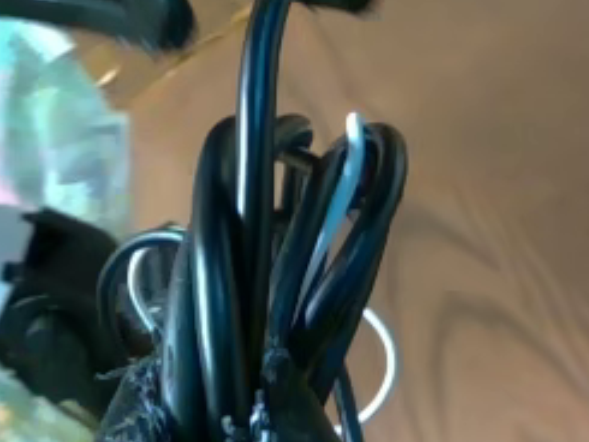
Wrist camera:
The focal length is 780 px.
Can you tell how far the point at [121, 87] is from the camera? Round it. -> 99 centimetres.
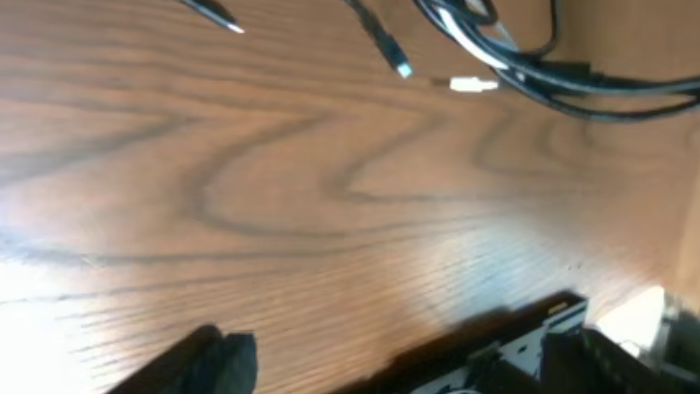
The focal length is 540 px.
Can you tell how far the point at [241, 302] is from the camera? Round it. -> 32 centimetres.
